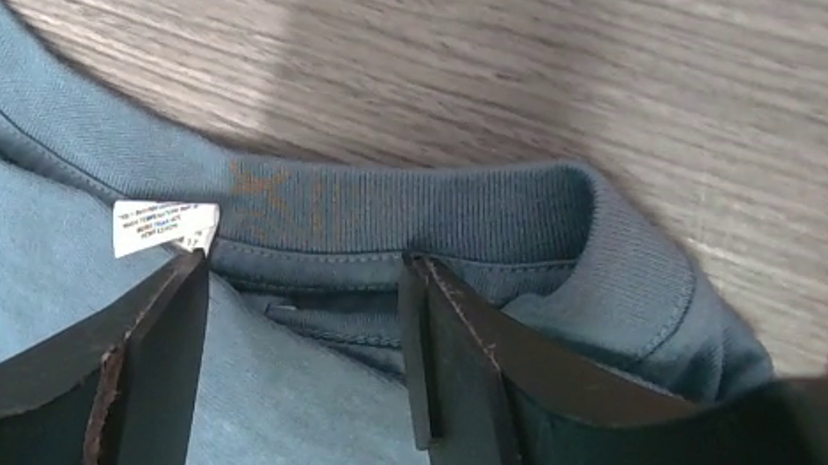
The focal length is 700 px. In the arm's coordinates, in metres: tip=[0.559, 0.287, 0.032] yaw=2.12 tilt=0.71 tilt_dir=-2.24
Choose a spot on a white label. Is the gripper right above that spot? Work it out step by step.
White label: pixel (144, 223)
Going straight down, the gripper lands at: (311, 258)
Error right in the picture ≈ -0.041 m
Error up in the picture ≈ 0.005 m
Picture right, in the arm's axes = (cos(yaw), sin(yaw)) = (cos(2.12), sin(2.12)) = (-0.522, 0.853)
Picture up, in the arm's axes = (-sin(yaw), cos(yaw)) = (-0.853, -0.522)
Move = error right × picture right + error up × picture up = -0.041 × (-0.522, 0.853) + 0.005 × (-0.853, -0.522) = (0.017, -0.038) m
New position = tip + move = (0.559, 0.287) + (0.017, -0.038) = (0.576, 0.249) m
Distance to move = √(0.017² + (-0.038)²) = 0.042 m
Lined up (within 0.02 m)? 0.042 ≥ 0.02, so no
